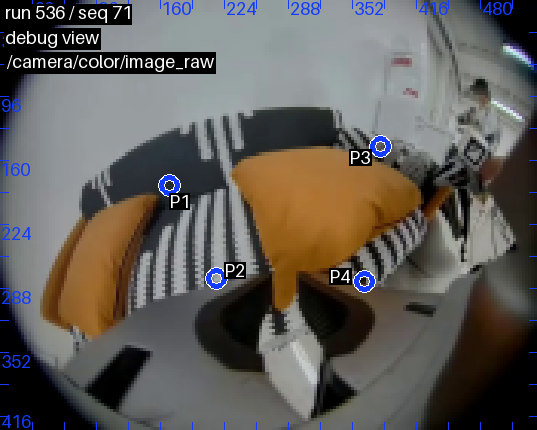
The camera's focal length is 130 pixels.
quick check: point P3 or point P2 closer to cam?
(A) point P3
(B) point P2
(B)
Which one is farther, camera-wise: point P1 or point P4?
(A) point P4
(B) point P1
(B)
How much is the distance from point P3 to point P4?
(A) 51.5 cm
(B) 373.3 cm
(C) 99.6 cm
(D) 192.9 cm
(A)
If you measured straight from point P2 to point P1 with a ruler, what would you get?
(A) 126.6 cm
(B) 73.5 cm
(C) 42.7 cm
(C)
